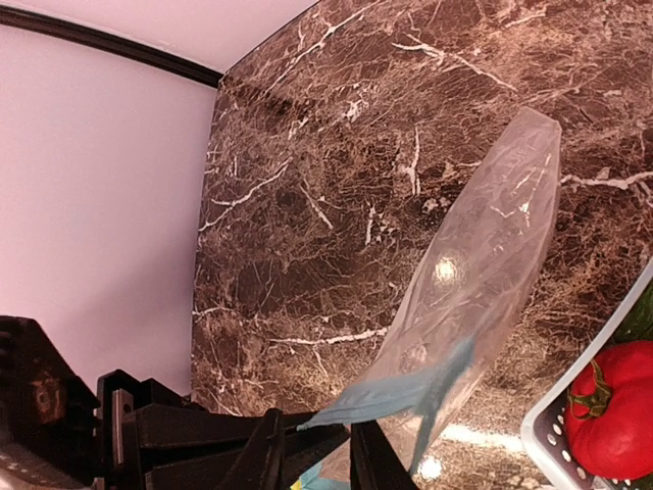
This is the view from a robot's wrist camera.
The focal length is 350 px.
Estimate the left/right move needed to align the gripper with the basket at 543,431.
0.125m right.
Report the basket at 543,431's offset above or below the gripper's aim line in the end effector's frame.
0.069m down.
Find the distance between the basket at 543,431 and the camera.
0.147m.
